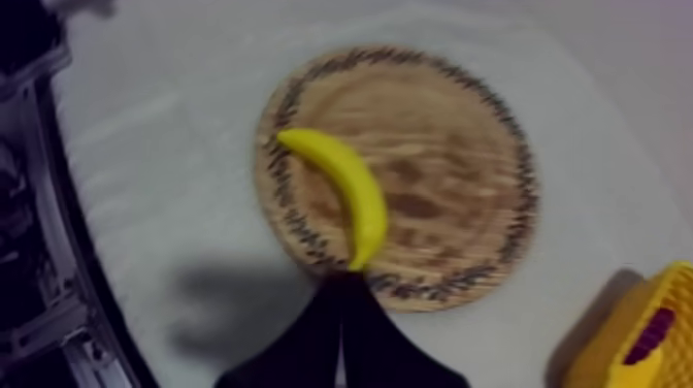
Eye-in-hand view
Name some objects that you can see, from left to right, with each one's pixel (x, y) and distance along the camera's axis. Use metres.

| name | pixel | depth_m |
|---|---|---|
| black metal frame | [134, 364] | 0.284 |
| round wooden plate | [452, 163] | 0.412 |
| yellow plastic basket | [600, 364] | 0.283 |
| purple object | [661, 322] | 0.340 |

